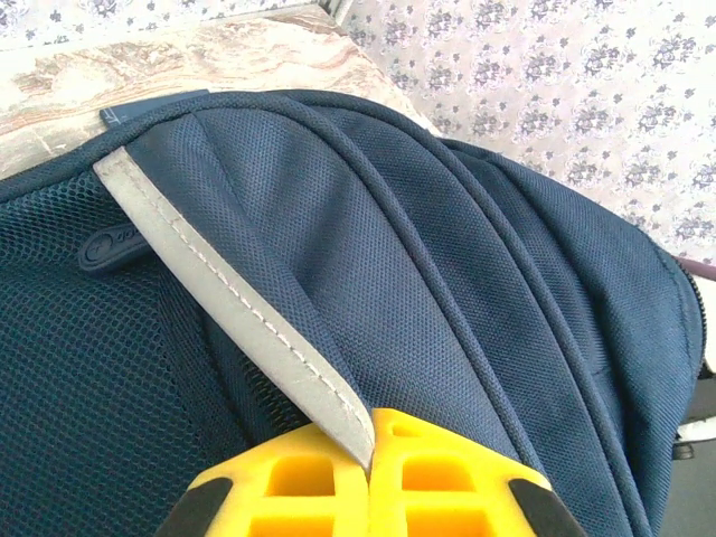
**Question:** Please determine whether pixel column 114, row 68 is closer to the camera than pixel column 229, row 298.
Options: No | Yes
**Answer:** No

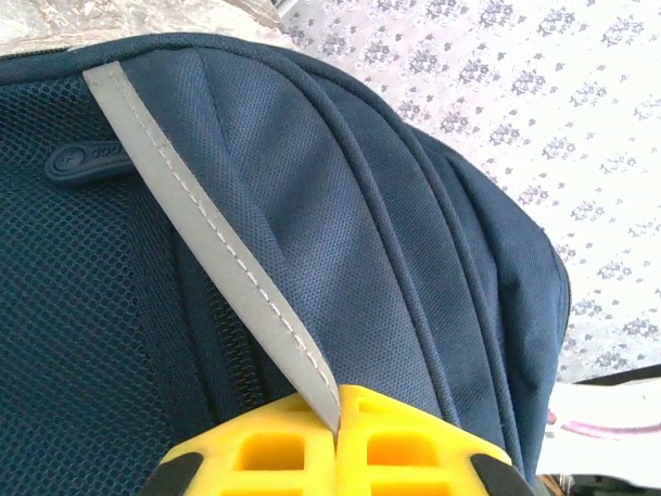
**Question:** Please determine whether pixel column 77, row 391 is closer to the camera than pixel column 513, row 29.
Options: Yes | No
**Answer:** Yes

